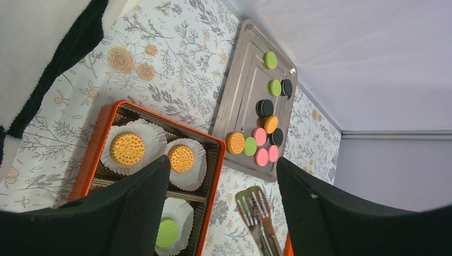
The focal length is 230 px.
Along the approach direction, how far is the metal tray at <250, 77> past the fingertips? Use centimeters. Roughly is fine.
37 cm forward.
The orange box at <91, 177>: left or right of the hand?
Easy: left.
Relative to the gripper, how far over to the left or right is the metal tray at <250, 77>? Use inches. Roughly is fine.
Probably 2 in to the right.
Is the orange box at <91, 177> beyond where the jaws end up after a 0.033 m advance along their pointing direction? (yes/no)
Yes
